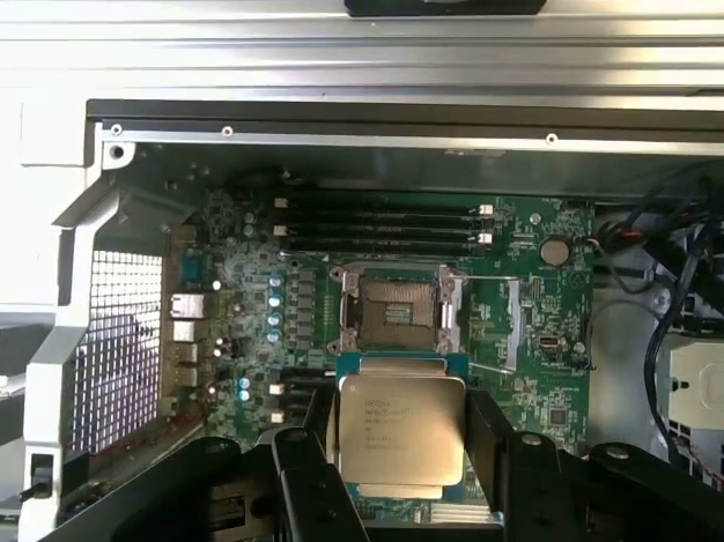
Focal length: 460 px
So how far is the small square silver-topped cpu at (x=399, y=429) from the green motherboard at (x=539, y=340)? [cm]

Close to 23.2 cm.

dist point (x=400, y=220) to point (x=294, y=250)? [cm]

Straight line: 8.3 cm.

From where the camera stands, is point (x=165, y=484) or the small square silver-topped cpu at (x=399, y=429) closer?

point (x=165, y=484)

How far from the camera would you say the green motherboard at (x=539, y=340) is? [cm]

The camera is 33.5 cm from the green motherboard at (x=539, y=340).

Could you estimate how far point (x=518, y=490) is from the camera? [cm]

Roughly 8.1 cm from the viewpoint.

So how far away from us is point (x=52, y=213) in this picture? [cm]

Depth: 20.6 cm.

